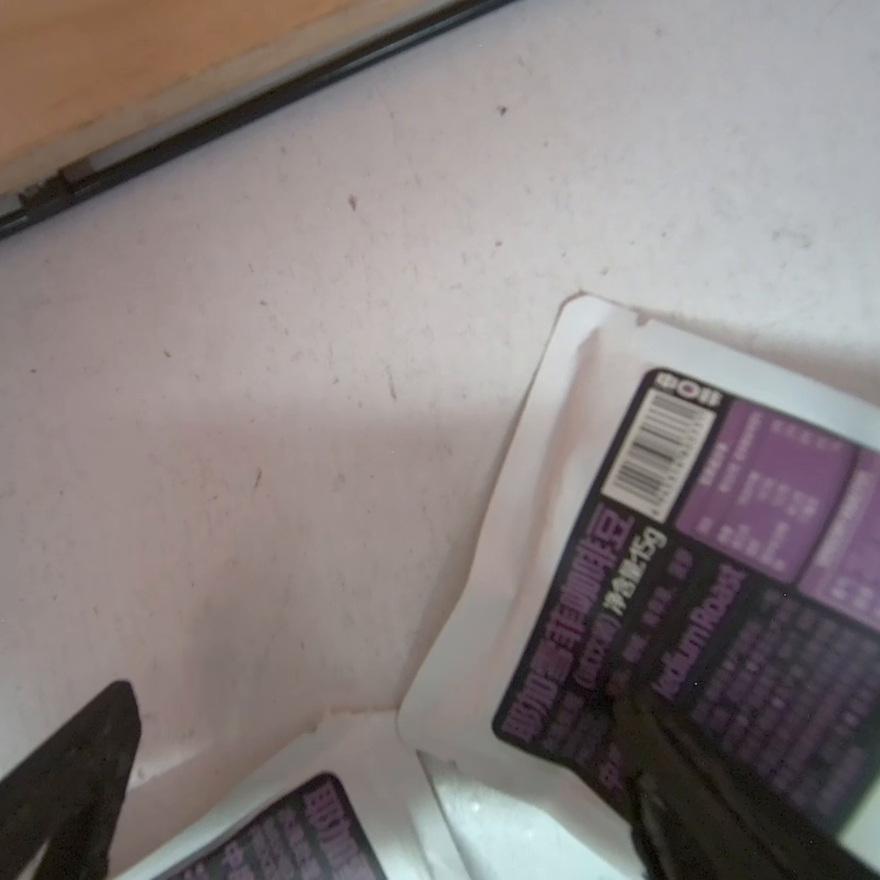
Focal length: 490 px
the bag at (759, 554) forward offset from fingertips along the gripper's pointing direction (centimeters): 1.0
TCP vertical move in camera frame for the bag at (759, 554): up
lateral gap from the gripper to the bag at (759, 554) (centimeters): right 7.2
